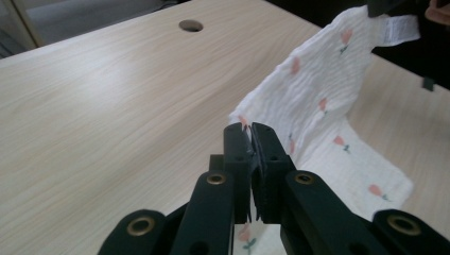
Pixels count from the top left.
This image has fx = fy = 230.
Considering only width, is the white care label narrow enough to pass between fingers opened to 1.7 cm?
[A] No
[B] Yes
A
Assuming the cloth near (370, 182) stays put, should the white care label be carried down or up in the picture to reach it?
[A] up
[B] down
B
